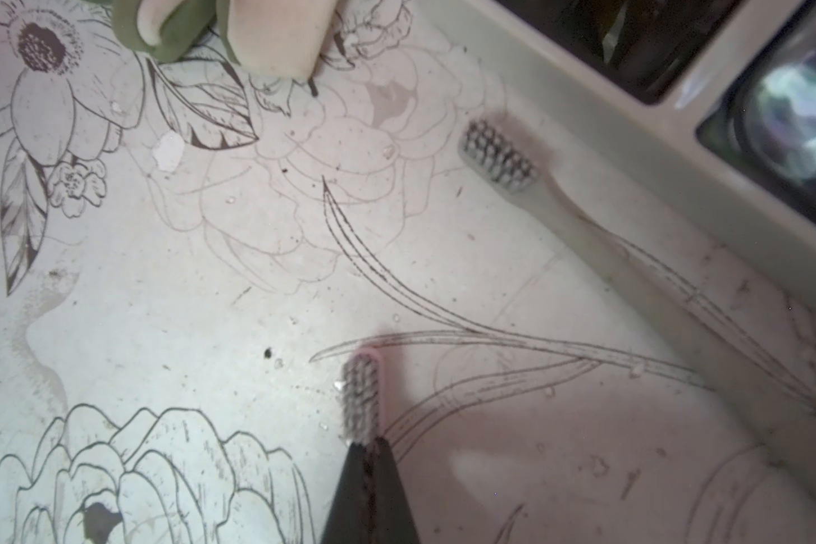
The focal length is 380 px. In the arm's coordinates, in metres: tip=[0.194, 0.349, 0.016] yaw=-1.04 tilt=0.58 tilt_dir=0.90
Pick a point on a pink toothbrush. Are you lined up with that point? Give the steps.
Pink toothbrush: pixel (360, 395)
Spot straight below the gripper: (377, 449)
Error right in the picture ≈ -0.004 m
Error up in the picture ≈ 0.014 m
Picture right, in the arm's axes = (cos(yaw), sin(yaw)) = (cos(-1.04), sin(-1.04)) = (0.506, -0.862)
Picture up, in the arm's axes = (-sin(yaw), cos(yaw)) = (0.862, 0.506)
Move = error right · picture right + error up · picture up = -0.004 · (0.506, -0.862) + 0.014 · (0.862, 0.506) = (0.010, 0.011) m
Target = tip + move = (0.194, 0.349) + (0.010, 0.011) = (0.204, 0.360) m
Distance to move = √(0.010² + 0.011²) = 0.015 m
Lined up (within 0.02 m)? 0.015 < 0.02, so yes
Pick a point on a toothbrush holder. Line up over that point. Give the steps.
Toothbrush holder: pixel (683, 162)
Spot straight below the gripper: (377, 449)
Error right in the picture ≈ 0.067 m
Error up in the picture ≈ 0.065 m
Picture right, in the arm's axes = (cos(yaw), sin(yaw)) = (cos(-1.04), sin(-1.04)) = (0.506, -0.862)
Picture up, in the arm's axes = (-sin(yaw), cos(yaw)) = (0.862, 0.506)
Move = error right · picture right + error up · picture up = 0.067 · (0.506, -0.862) + 0.065 · (0.862, 0.506) = (0.090, -0.025) m
Target = tip + move = (0.194, 0.349) + (0.090, -0.025) = (0.284, 0.324) m
Distance to move = √(0.090² + (-0.025)²) = 0.093 m
Lined up before the move (within 0.02 m)? 0.093 ≥ 0.02, so no
